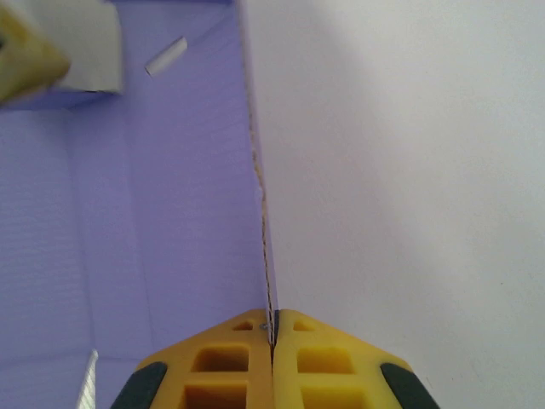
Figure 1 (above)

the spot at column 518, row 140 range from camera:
25.6 cm
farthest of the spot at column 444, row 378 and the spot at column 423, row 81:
The spot at column 423, row 81
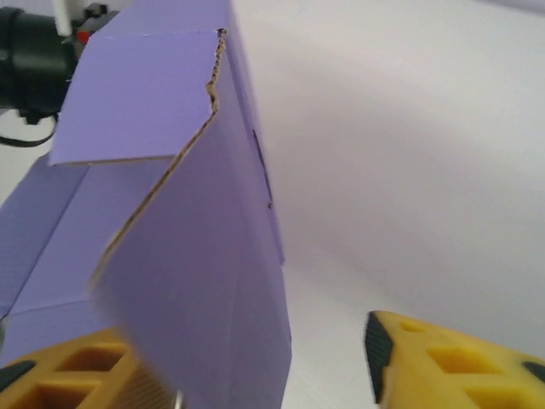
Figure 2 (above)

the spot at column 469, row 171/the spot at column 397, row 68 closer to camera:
The spot at column 469, row 171
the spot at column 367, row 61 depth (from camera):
46.0 cm
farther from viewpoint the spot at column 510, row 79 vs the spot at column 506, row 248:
The spot at column 510, row 79
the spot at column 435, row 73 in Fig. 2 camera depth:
42.4 cm
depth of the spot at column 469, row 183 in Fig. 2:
33.4 cm
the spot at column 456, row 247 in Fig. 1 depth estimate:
23.3 cm
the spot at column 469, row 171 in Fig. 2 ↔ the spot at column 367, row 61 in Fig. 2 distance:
21.6 cm
